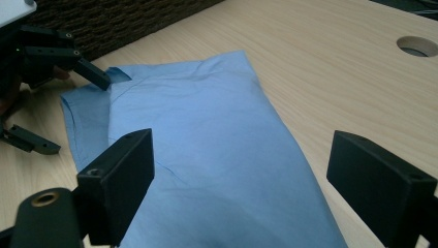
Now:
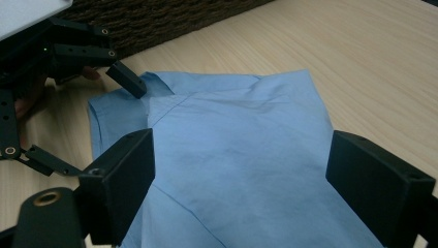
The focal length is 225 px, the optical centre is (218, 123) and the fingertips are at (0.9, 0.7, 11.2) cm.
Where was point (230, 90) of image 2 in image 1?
[180, 72]
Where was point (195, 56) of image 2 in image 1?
[153, 52]
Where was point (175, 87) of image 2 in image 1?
[134, 76]
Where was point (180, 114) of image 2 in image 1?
[136, 91]
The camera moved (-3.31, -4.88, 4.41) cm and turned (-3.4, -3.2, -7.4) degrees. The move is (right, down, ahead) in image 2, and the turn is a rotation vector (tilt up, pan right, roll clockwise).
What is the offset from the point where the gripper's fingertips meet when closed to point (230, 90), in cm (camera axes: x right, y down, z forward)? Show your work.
Same point in image 1: (180, 72)
Lens distortion: small
Without the rotation = (180, 72) rotated by (3.4, 3.2, 7.4) degrees = (200, 54)
Shift in y = 54 - 90 = -36 px
Pixels from centre = 54 - 123 = -69 px
Depth = (focal length * move down - pixels from centre * move ahead) / shift = (225 * (-4.88) - (-69) * 4.41) / (-36) = (-1098 - (-304.29)) / (-36) = -793.71 / (-36) = 22.0 cm
Right of the camera = (x - centre x) * depth / focal length = (230 - 218) * 22.0 / 225 = 1.2 cm
Down from the camera = (y - centre y) * depth / focal length = (90 - 123) * 22.0 / 225 = -3.2 cm
Offset = (right, down, depth) - fingertips = (1.2, -3.2, 22.0) - (0.9, 0.7, 11.2) = (0.3, -3.9, 10.8) cm
Would closing now pinch that exact spot? no
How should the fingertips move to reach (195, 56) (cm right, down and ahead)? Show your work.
Same point in image 1: (153, 52)
Lens distortion: small
Without the rotation = (153, 52) rotated by (3.4, 3.2, 7.4) degrees = (176, 31)
Shift in y = 31 - 56 = -25 px
Pixels from centre = 31 - 123 = -92 px
Depth = (focal length * move down - pixels from centre * move ahead) / shift = (225 * (-4.88) - (-92) * 4.41) / (-25) = (-1098 - (-405.72)) / (-25) = -692.28 / (-25) = 27.7 cm
Right of the camera = (x - centre x) * depth / focal length = (195 - 218) * 27.7 / 225 = -2.8 cm
Down from the camera = (y - centre y) * depth / focal length = (56 - 123) * 27.7 / 225 = -8.2 cm
Offset = (right, down, depth) - fingertips = (-2.8, -8.2, 27.7) - (0.9, 0.7, 11.2) = (-3.7, -8.9, 16.5) cm
Would closing now pinch that exact spot? no
